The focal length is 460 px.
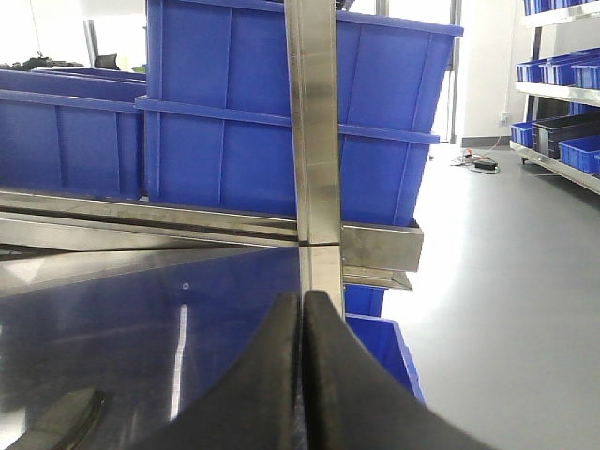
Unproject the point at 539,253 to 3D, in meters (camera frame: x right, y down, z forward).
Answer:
(1.414, 0.257, 2.768)

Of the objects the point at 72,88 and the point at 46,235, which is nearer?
the point at 46,235

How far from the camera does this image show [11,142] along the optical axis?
78.6 cm

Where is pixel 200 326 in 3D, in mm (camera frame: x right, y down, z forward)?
(-104, 120, 474)

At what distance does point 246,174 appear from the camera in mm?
754

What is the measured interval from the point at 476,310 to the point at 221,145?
6.163 feet

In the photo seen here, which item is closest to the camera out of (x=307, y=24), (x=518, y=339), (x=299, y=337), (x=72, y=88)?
(x=299, y=337)

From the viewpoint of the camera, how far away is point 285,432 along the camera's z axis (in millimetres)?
65

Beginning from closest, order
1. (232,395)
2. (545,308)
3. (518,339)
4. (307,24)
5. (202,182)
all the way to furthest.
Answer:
(232,395)
(307,24)
(202,182)
(518,339)
(545,308)

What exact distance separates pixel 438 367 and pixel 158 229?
1504 mm

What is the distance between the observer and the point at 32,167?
0.80 meters

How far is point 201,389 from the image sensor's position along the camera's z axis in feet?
1.26

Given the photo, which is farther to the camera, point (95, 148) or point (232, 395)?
point (95, 148)

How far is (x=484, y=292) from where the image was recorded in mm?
2399

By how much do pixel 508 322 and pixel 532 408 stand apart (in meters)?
0.56

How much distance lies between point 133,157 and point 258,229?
26.0cm

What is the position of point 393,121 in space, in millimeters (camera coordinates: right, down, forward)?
(143, -139, 721)

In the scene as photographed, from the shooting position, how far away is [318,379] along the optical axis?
0.08m

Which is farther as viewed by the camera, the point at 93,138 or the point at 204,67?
the point at 93,138

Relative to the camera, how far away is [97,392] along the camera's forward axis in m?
0.38

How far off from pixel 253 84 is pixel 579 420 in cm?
160.2

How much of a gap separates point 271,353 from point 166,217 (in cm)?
67.5

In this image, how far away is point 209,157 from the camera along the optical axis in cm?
74.7
